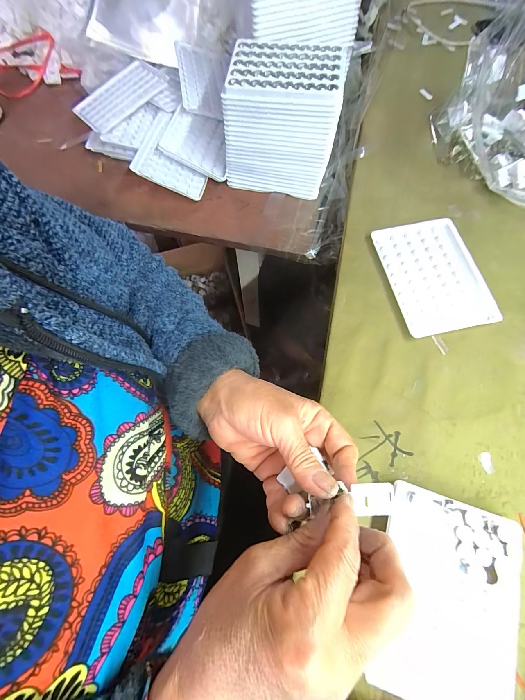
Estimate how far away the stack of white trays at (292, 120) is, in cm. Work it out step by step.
Opposite edges: (292, 43), (293, 197)
Actual size ≈ 19.4 cm
Apparent size = √((293 − 292)² + (197 − 43)²) = 154 px
Focal length ≈ 290 px
Distance = focal length × actual size ÷ apparent size = 290 × 19.4 ÷ 154 = 36.5 cm
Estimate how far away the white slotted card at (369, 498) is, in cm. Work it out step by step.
Opposite edges: (350, 495), (394, 496)
Actual size ≈ 2.9 cm
Apparent size = √((394 − 350)² + (496 − 495)²) = 44 px
Distance = focal length × actual size ÷ apparent size = 290 × 2.9 ÷ 44 = 19.1 cm
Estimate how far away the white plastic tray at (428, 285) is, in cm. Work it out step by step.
Opposite edges: (416, 222), (461, 329)
Actual size ≈ 12.3 cm
Apparent size = √((461 − 416)² + (329 − 222)²) = 116 px
Distance = focal length × actual size ÷ apparent size = 290 × 12.3 ÷ 116 = 30.8 cm
